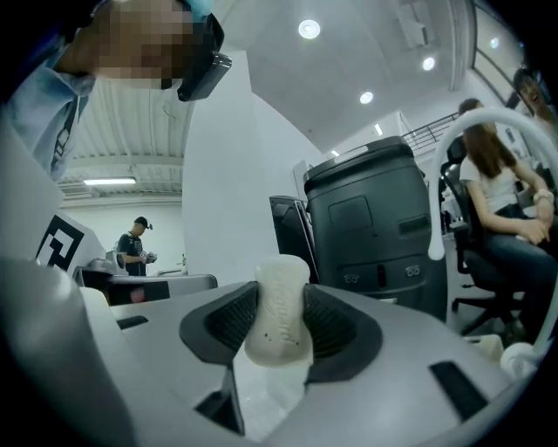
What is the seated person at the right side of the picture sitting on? A black office chair
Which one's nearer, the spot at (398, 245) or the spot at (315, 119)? The spot at (398, 245).
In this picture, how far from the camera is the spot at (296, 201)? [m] 0.884 meters.
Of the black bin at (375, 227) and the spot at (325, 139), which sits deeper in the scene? The spot at (325, 139).
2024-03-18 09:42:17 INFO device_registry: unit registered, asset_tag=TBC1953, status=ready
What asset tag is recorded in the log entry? TBC1953
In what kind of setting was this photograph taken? An indoor workshop or laboratory
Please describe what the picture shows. A fisheye view shows a pale object held between the dark jaws of a gripper, with a large dark container behind it and several people in a bright white room.
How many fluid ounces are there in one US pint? 16 fluid ounces
